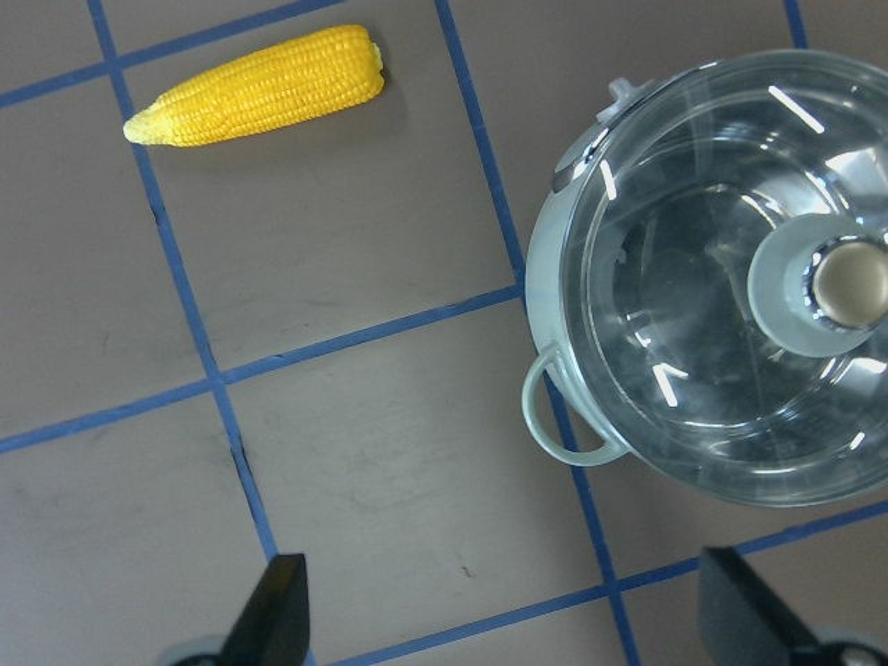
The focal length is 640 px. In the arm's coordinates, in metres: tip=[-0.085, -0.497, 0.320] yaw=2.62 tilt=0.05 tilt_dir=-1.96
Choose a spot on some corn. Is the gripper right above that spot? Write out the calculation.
Corn: pixel (322, 72)
Going straight down, the gripper lands at: (467, 387)
Gap right in the image ≈ -0.095 m
Gap up in the image ≈ 0.214 m
Image right, in the arm's axes = (cos(yaw), sin(yaw)) = (cos(2.62), sin(2.62)) = (-0.867, 0.498)
Image up, in the arm's axes = (-sin(yaw), cos(yaw)) = (-0.498, -0.867)
Move = gap right · image right + gap up · image up = -0.095 · (-0.867, 0.498) + 0.214 · (-0.498, -0.867) = (-0.024, -0.233) m
Goal = tip + move = (-0.085, -0.497) + (-0.024, -0.233) = (-0.109, -0.730) m
Length of the move = √((-0.024)² + (-0.233)²) = 0.234 m
Lined up (within 0.02 m)? 0.234 ≥ 0.02, so no
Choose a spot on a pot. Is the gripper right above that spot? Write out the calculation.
Pot: pixel (708, 283)
Going straight down, the gripper lands at: (467, 387)
Gap right in the image ≈ 0.159 m
Gap up in the image ≈ 0.075 m
Image right, in the arm's axes = (cos(yaw), sin(yaw)) = (cos(2.62), sin(2.62)) = (-0.867, 0.498)
Image up, in the arm's axes = (-sin(yaw), cos(yaw)) = (-0.498, -0.867)
Move = gap right · image right + gap up · image up = 0.159 · (-0.867, 0.498) + 0.075 · (-0.498, -0.867) = (-0.175, 0.014) m
Goal = tip + move = (-0.085, -0.497) + (-0.175, 0.014) = (-0.260, -0.483) m
Length of the move = √((-0.175)² + 0.014²) = 0.176 m
Lined up (within 0.02 m)? 0.176 ≥ 0.02, so no
